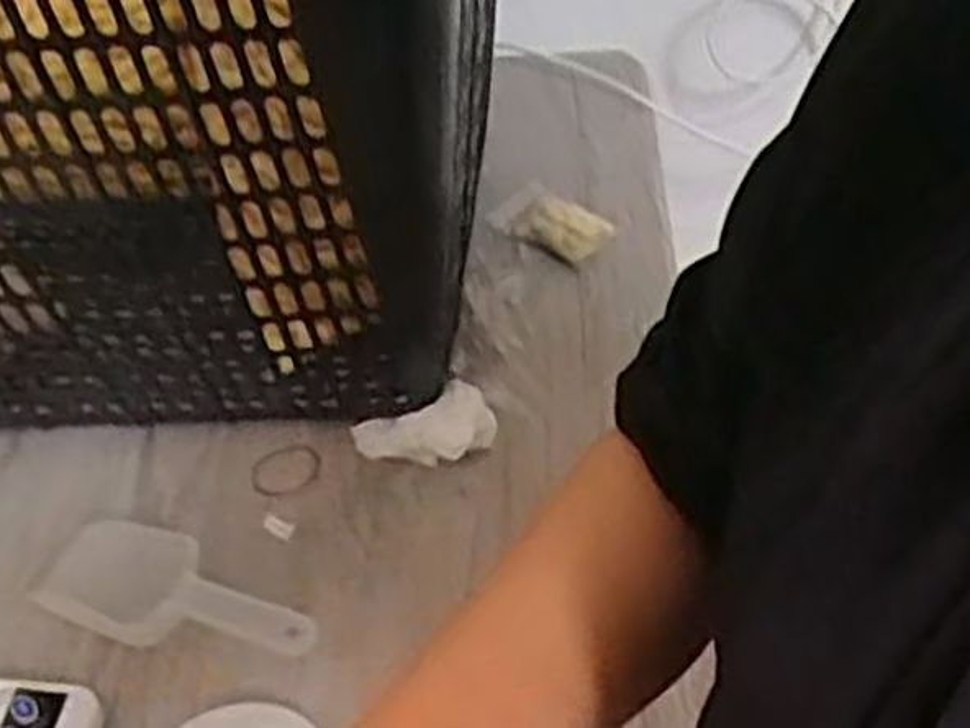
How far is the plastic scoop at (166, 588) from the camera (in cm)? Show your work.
Edges: (64, 551), (311, 649)
Physical size ~ 12.4 cm
Size in the image = sqrt((311 - 64)**2 + (649 - 551)**2) = 266 px
Focal length ~ 1190 px
Depth = focal length * physical size / size in the image = 1190 * 12.4 / 266 = 55.5 cm
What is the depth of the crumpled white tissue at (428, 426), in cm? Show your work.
Edges: (360, 454), (484, 396)
Physical size ~ 7.4 cm
Size in the image = sqrt((484 - 360)**2 + (454 - 396)**2) = 137 px
Depth = focal length * physical size / size in the image = 1190 * 7.4 / 137 = 64.3 cm
